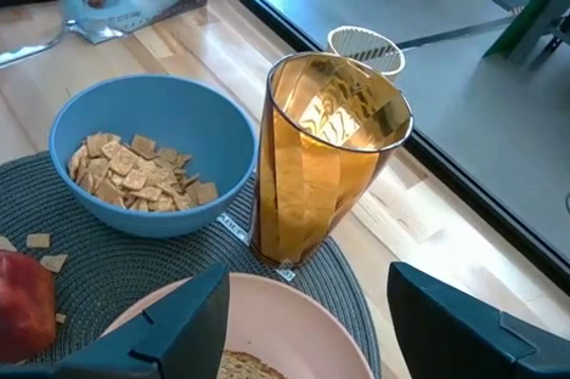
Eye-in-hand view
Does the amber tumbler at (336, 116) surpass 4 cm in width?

yes

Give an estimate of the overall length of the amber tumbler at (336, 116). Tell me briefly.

Somewhere around 12 cm.

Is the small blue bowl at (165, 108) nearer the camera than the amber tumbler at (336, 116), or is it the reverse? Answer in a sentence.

The amber tumbler sits closer.

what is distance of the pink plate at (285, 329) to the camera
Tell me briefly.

Around 30 cm.

